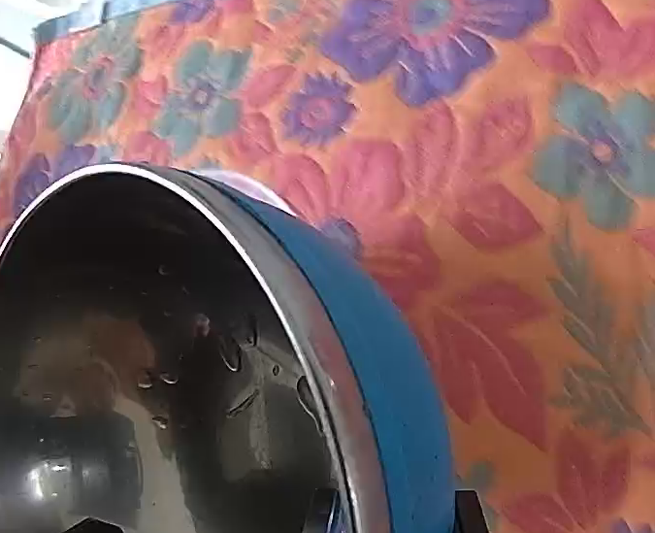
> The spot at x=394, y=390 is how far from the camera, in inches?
Roughly 3.6 inches
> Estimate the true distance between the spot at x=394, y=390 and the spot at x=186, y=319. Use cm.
Roughly 7.3 centimeters
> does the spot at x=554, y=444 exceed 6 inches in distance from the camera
Yes
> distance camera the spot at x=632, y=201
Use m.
Roughly 0.228 meters
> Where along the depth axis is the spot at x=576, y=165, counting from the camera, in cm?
Roughly 24.2 centimeters
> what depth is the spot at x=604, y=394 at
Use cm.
Roughly 21.6 centimeters
